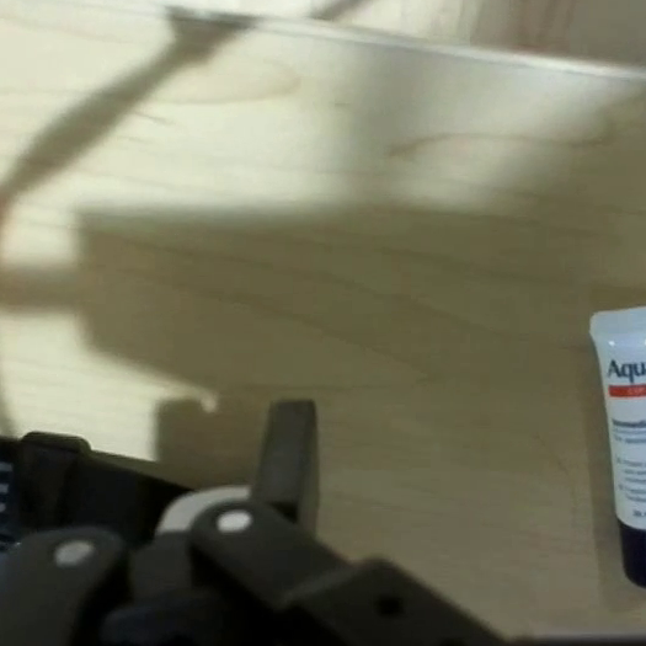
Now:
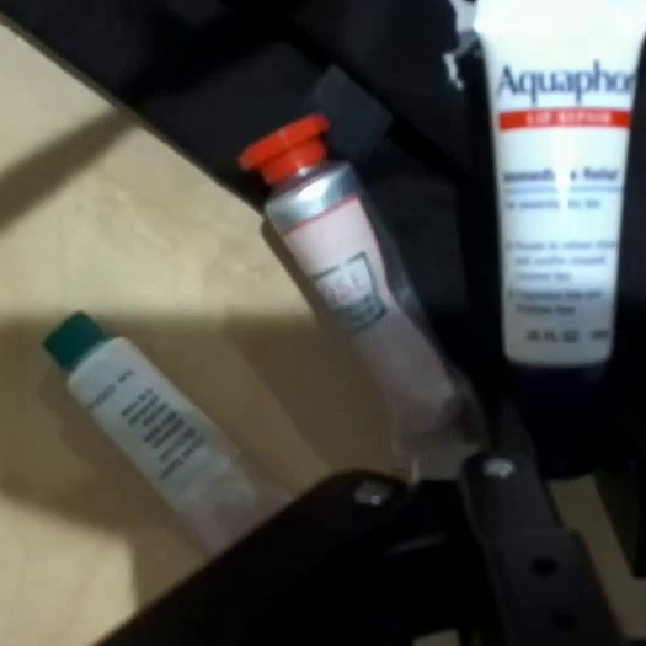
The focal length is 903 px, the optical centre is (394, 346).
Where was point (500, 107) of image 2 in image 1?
moved
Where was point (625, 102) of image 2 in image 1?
moved
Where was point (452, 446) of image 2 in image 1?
moved
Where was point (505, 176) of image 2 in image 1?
moved
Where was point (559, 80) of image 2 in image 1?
moved
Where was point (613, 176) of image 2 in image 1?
moved
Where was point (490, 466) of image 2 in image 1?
on the gripper
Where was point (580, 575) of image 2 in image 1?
on the gripper
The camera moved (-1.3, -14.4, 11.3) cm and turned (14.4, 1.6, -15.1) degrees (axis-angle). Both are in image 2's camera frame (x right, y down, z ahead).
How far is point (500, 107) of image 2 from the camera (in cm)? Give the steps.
Match in image 1: it moved, so can't triangulate
Depth ≈ 14.7 cm
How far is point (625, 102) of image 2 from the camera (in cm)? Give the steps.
Match in image 1: it moved, so can't triangulate
Depth ≈ 14.6 cm
